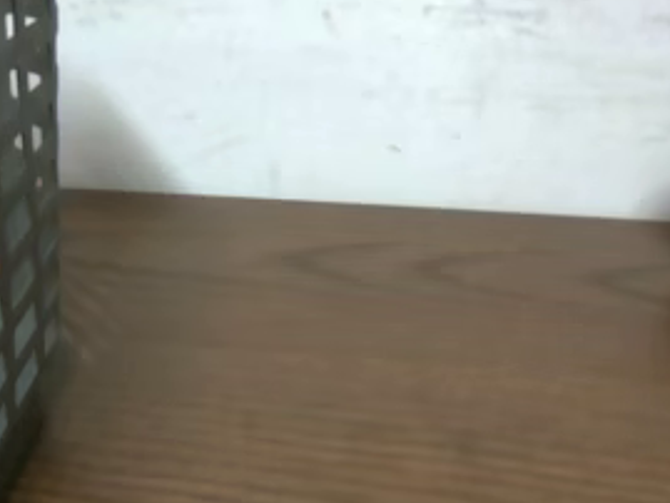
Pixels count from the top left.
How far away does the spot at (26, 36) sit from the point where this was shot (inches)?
11.0 inches
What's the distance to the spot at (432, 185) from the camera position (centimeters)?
60.7 centimeters
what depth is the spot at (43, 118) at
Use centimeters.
31.0 centimeters
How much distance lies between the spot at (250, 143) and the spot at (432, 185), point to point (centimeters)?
13.6 centimeters
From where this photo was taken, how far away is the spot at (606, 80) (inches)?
22.6 inches
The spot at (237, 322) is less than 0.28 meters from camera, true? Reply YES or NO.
NO
